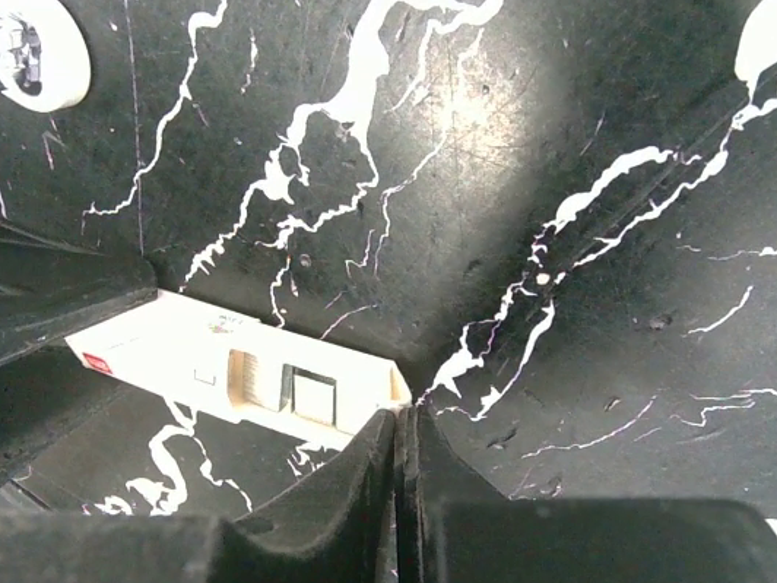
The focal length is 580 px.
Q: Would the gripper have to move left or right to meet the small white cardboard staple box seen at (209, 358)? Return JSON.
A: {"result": "left"}
